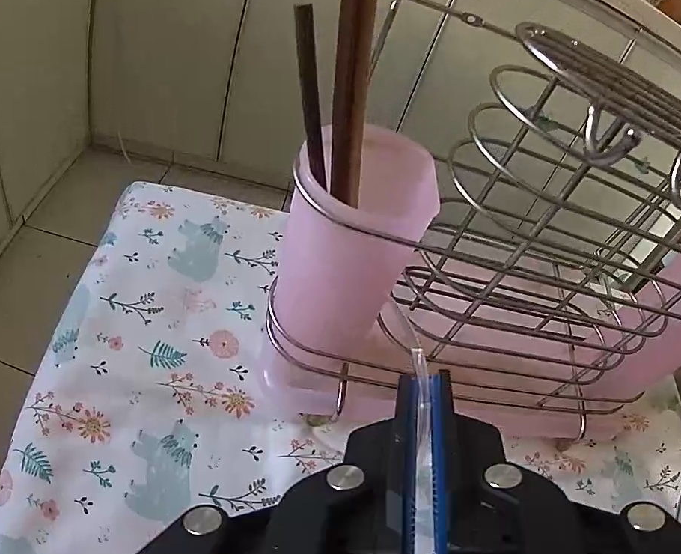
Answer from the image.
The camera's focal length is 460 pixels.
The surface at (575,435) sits 27.8 centimetres from the camera.
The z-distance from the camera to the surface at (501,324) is 30.8 centimetres.
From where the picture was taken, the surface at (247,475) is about 24.4 centimetres away.
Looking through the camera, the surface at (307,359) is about 25.5 centimetres away.
